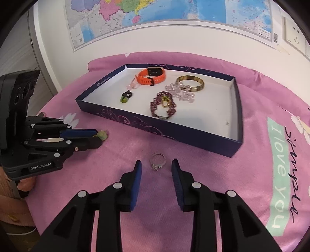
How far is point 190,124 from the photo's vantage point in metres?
0.162

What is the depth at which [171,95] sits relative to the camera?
0.198 metres

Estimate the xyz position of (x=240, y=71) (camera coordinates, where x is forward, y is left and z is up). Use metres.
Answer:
(0.222, -0.226, 0.167)

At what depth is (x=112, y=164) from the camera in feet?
0.452

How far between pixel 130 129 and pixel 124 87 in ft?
0.456

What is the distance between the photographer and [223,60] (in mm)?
241

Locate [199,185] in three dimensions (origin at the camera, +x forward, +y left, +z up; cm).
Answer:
(7.3, -3.0, -3.6)

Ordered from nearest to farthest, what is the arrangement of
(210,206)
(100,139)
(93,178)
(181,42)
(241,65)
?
1. (210,206)
2. (93,178)
3. (100,139)
4. (241,65)
5. (181,42)

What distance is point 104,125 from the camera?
18.4 centimetres

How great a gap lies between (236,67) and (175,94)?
209 mm

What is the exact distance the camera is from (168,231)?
84mm

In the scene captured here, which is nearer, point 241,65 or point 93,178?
point 93,178

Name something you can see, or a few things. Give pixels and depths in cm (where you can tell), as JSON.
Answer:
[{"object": "silver ring", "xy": [157, 161]}, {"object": "charm", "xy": [102, 134], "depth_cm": 16.0}]

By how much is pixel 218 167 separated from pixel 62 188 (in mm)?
208

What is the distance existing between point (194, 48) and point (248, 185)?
35.0cm

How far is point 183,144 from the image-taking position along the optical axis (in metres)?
0.145

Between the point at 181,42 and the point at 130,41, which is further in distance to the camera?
the point at 130,41

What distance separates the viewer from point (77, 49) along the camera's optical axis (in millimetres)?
452
